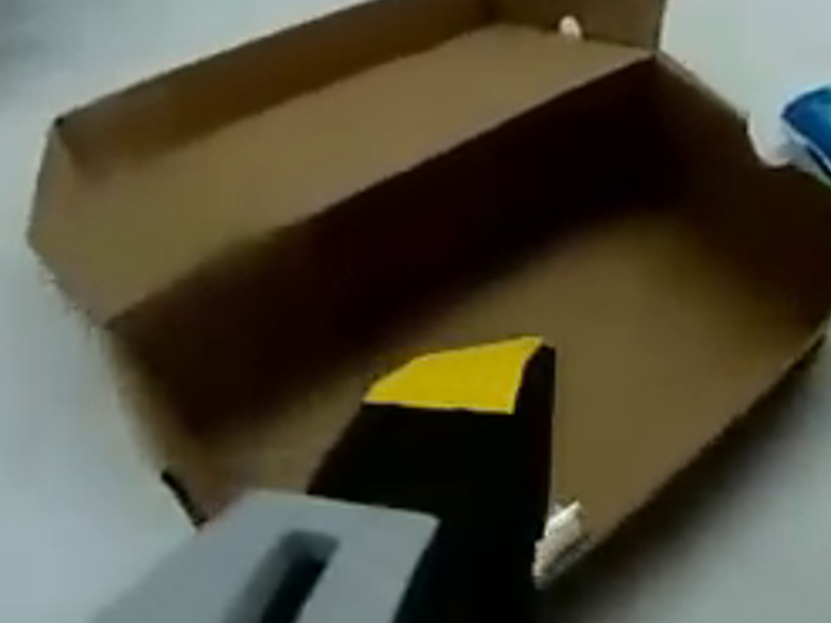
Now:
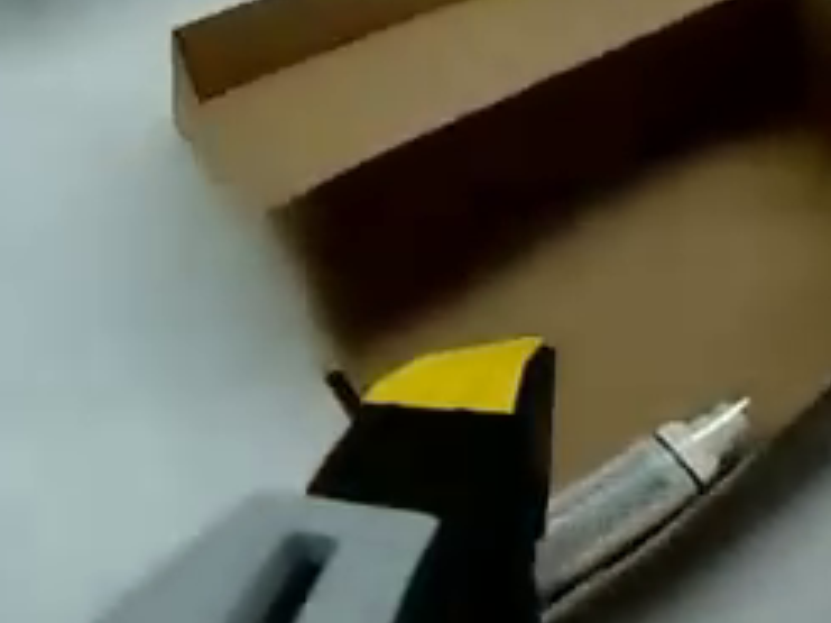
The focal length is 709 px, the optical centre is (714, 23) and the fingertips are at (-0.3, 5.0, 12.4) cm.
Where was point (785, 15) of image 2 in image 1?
[642, 100]
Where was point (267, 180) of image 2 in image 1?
[121, 282]
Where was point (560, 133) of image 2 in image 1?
[418, 222]
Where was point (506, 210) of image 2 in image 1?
[363, 304]
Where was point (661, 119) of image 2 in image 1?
[523, 206]
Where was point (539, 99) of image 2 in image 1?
[395, 190]
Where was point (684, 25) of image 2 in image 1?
[539, 112]
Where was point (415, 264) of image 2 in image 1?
[270, 358]
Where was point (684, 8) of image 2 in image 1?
[539, 95]
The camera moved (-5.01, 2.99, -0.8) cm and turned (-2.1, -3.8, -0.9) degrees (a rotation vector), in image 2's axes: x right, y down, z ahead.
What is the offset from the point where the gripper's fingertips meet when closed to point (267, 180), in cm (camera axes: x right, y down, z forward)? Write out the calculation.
In image 1: (121, 282)
Lens distortion: too large to triangulate
Depth ≈ 20.9 cm
Right of the camera ≈ -15.7 cm
Down from the camera ≈ 5.5 cm
Offset = (right, down, depth) − fingertips = (-15.7, 5.5, 20.9) − (-0.3, 5.0, 12.4) = (-15.4, 0.5, 8.5) cm
Is that point where the fingertips would close? no
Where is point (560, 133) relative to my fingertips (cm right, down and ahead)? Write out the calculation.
In image 1: (418, 222)
Lens distortion: too large to triangulate
Depth ≈ 29.7 cm
Right of the camera ≈ -6.6 cm
Down from the camera ≈ 4.7 cm
Offset = (right, down, depth) − fingertips = (-6.6, 4.7, 29.7) − (-0.3, 5.0, 12.4) = (-6.3, -0.3, 17.3) cm
Is that point where the fingertips would close? no
